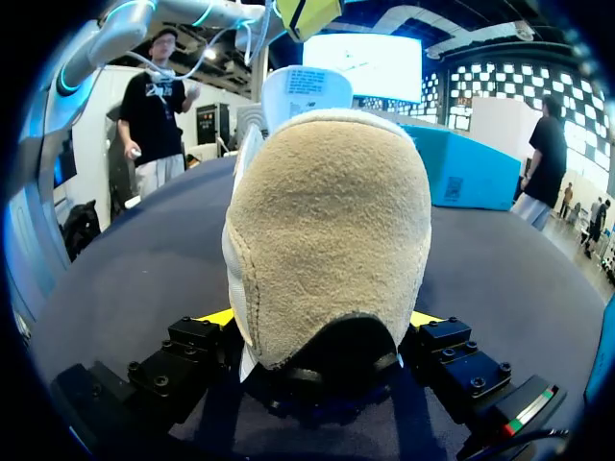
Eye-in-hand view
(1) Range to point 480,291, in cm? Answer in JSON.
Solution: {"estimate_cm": 14.7}
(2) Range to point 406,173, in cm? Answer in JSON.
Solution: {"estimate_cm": 5.6}
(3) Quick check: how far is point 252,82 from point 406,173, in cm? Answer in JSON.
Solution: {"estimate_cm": 670.1}
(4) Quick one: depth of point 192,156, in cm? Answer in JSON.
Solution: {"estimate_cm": 337.5}
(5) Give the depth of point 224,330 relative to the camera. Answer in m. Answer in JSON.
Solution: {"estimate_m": 0.077}
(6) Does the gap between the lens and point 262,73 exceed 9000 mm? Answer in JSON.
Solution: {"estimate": false}
